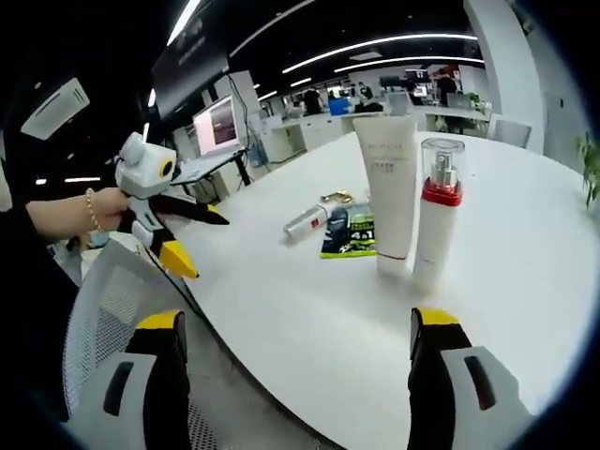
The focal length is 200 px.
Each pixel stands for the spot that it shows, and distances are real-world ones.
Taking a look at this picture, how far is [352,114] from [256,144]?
1.956 meters

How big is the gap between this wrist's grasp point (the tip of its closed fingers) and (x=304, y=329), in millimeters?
102

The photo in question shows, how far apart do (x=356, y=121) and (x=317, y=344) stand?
22.9 centimetres

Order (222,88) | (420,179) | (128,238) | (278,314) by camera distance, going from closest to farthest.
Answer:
(278,314) < (420,179) < (128,238) < (222,88)

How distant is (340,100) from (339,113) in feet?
0.678

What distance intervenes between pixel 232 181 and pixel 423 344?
2325mm

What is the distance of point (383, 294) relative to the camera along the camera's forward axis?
213mm

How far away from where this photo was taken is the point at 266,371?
0.171 meters

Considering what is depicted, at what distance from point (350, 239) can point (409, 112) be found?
2.331m

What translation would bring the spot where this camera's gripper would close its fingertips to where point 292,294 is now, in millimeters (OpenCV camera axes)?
(-18, 37, 129)

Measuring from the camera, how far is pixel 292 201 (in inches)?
19.76

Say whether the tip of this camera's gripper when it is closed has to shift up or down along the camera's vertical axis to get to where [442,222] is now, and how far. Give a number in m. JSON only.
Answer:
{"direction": "up", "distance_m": 0.059}

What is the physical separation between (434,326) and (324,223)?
309 millimetres

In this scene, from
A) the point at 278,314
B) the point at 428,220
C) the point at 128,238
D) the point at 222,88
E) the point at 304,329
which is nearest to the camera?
the point at 428,220

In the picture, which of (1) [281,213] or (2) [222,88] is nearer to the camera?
(1) [281,213]

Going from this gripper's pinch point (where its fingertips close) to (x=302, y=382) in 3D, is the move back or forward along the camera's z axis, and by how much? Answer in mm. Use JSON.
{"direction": "forward", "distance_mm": 25}

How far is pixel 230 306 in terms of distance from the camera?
10.46 inches

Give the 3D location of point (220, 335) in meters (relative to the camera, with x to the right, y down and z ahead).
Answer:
(-0.103, 0.146, 0.225)

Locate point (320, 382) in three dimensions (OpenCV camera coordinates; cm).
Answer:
(2.2, 15.2, 15.0)

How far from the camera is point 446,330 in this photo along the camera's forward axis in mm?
65

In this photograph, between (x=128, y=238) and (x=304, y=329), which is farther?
(x=128, y=238)

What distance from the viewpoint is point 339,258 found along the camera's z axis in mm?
288

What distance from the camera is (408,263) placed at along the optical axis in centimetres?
23.6

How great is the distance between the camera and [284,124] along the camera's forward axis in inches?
128.03

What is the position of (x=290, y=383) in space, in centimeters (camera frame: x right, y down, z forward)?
(-0.7, 15.9, 15.4)

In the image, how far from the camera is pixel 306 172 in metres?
0.661
